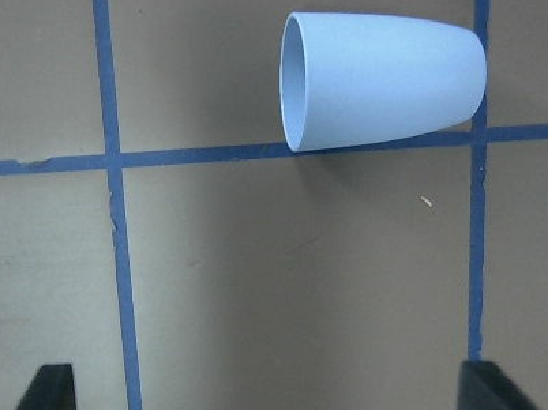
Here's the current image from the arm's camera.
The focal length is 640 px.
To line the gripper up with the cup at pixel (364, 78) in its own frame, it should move 0.061 m to the right and 0.076 m up.
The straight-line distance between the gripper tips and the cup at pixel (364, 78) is 0.222 m.
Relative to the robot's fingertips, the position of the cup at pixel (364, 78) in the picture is higher.
